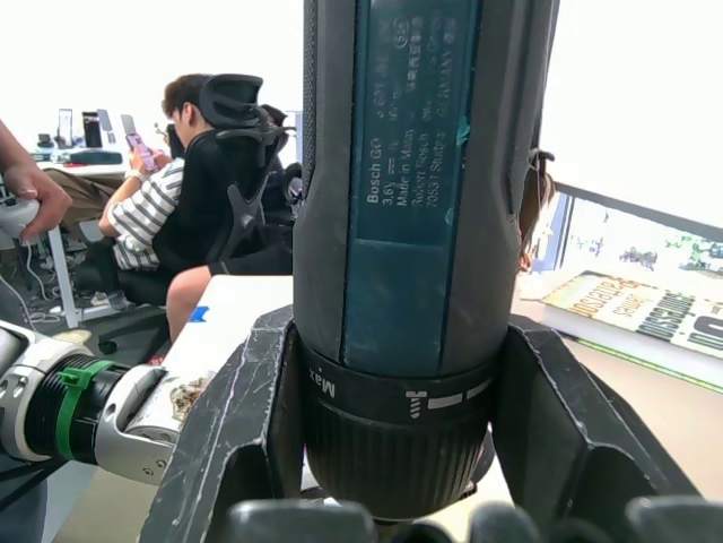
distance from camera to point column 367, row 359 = 6.7 centimeters
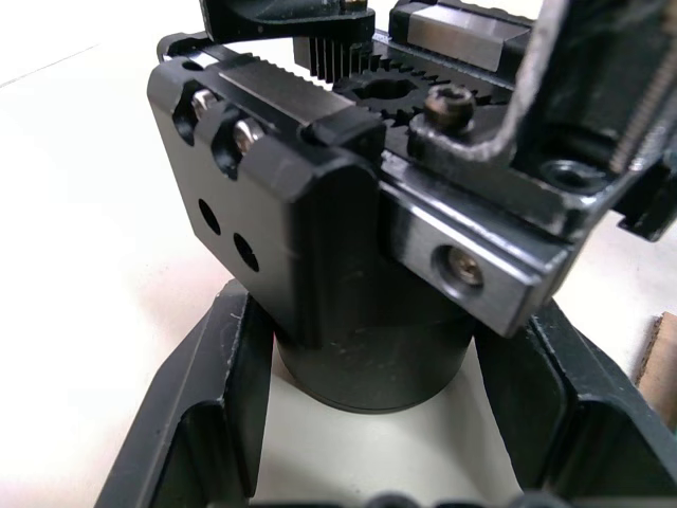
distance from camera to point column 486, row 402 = 9.3 centimeters
